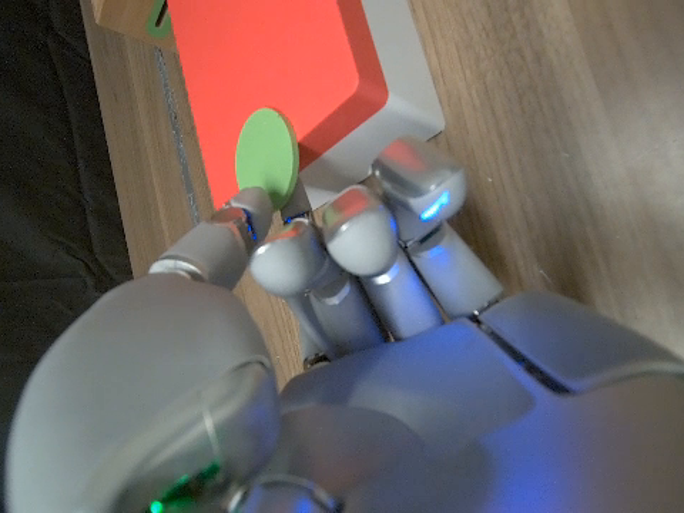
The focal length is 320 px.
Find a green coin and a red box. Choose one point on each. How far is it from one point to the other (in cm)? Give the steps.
Green coin: at (265, 151), depth ≈ 16.1 cm
Red box: at (291, 64), depth ≈ 15.0 cm
Offset across the image ≈ 3.7 cm
Depth offset = 16.1 - 15.0 = 1.1 cm
Total distance = sqrt(offset across the image^2 + depth offset^2) = sqrt(3.7^2 + 1.1^2) = 3.9 cm
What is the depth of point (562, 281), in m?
0.155
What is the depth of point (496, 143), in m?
0.169
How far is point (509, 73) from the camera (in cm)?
16.3
